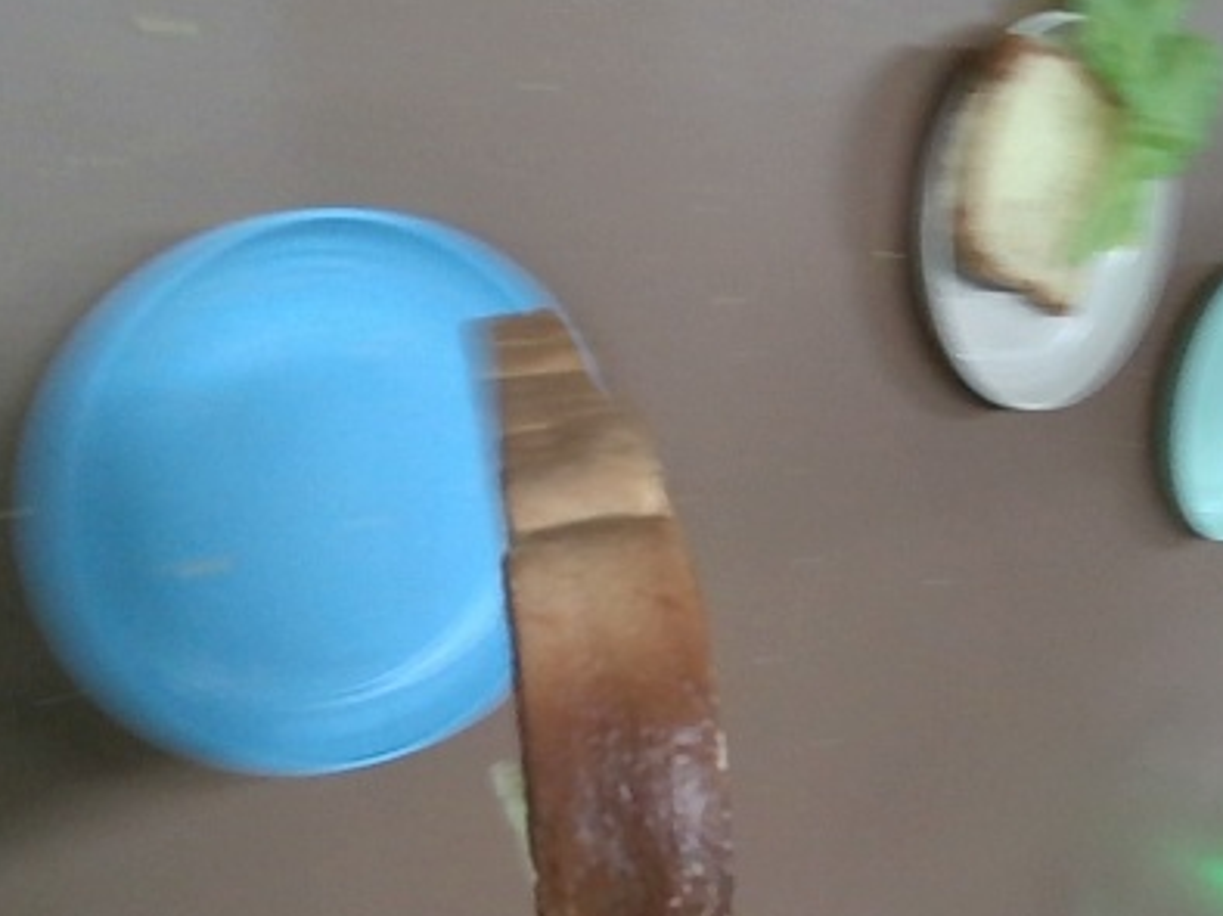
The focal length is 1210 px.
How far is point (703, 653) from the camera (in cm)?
11.4
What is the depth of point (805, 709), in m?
0.64
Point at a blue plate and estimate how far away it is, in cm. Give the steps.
Location: (262, 529)
Edge pixels: (241, 767), (307, 212)
Size in pixels = √((307 - 241)² + (767 - 212)²) = 559 px
Real size ≈ 19.2 cm
Depth = focal length · real size / size in pixels = 1210 · 19.2 / 559 = 41.6 cm
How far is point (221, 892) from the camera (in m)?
0.45
